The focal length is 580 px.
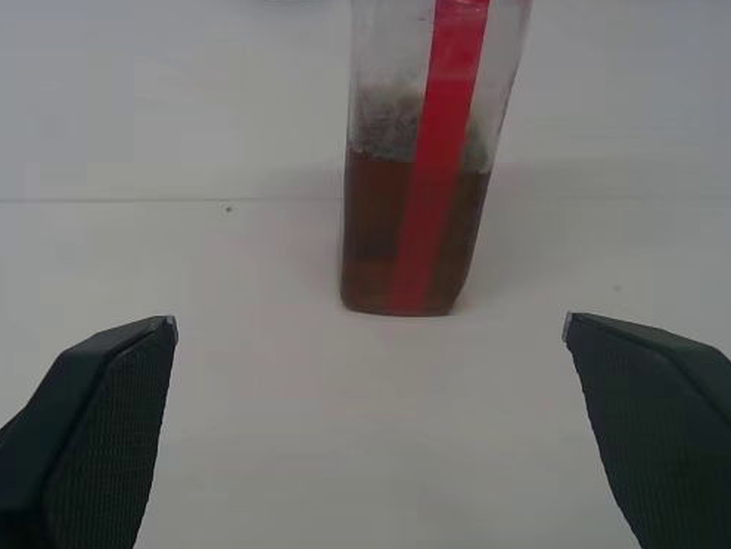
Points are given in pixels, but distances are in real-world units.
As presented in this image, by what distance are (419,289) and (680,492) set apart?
11.9 cm

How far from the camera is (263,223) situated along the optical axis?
0.737 feet

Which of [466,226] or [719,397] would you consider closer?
[719,397]

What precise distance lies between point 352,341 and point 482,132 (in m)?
0.07

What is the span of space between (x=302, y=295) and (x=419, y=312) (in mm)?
40

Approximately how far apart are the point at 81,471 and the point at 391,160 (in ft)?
0.39

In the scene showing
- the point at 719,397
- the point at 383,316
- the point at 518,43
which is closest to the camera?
the point at 719,397

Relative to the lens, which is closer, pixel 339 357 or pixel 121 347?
pixel 121 347

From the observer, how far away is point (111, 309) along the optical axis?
18.4 cm

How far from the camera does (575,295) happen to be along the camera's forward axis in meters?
0.21

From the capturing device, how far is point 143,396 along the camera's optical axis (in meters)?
0.08

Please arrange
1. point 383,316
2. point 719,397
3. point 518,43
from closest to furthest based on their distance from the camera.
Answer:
point 719,397, point 518,43, point 383,316

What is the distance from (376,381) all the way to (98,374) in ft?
0.36

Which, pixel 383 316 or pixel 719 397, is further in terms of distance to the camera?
pixel 383 316

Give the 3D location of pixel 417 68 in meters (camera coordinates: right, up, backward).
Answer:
(0.013, 0.052, -0.147)

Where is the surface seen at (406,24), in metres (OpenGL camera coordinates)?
(0.010, 0.060, -0.141)

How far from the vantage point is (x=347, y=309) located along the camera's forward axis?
194mm

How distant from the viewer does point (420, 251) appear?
0.586 feet

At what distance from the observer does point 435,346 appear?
0.608 feet

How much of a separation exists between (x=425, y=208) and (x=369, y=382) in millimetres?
54

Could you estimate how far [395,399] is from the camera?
0.550ft

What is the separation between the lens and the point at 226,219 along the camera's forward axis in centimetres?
22.4

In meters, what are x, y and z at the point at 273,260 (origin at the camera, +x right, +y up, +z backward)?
(-0.034, 0.005, -0.209)
